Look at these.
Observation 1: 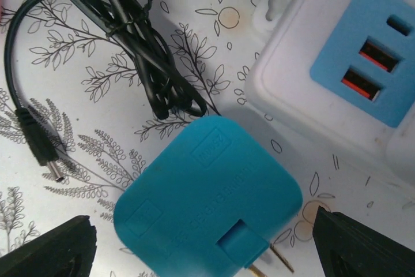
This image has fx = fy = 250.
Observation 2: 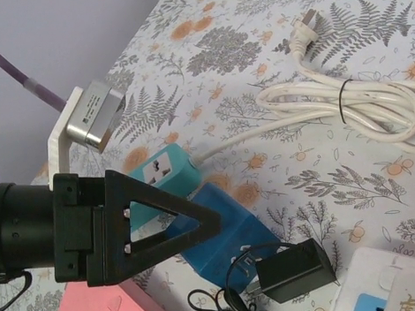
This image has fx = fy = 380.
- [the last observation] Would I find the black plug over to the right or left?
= right
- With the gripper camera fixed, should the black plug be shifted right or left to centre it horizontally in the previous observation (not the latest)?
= right
